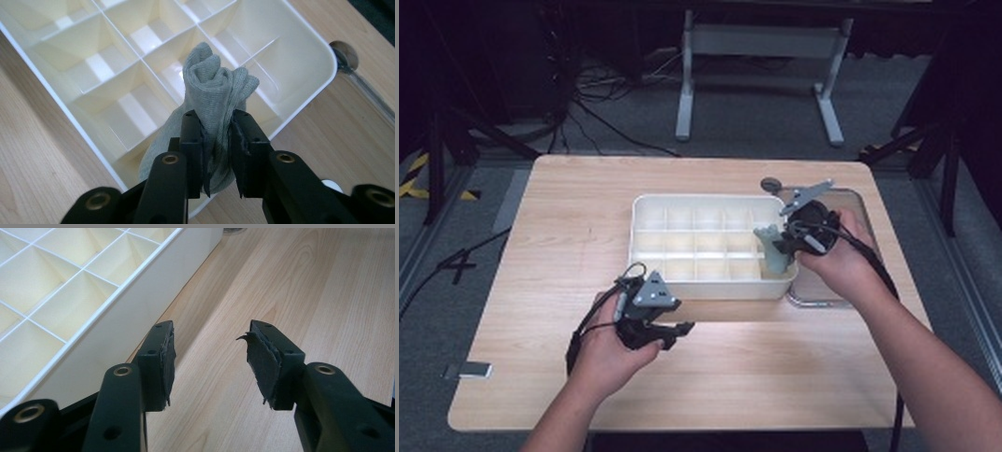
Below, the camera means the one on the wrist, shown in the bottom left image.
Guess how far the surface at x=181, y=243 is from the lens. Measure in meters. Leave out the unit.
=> 0.162
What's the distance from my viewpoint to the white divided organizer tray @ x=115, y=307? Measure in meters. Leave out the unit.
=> 0.125
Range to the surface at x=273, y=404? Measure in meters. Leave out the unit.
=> 0.083
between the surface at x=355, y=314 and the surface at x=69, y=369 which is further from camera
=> surface at x=355, y=314
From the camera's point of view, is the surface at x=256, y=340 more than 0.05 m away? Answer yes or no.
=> Yes.
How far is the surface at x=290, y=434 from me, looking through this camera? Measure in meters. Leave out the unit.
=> 0.159
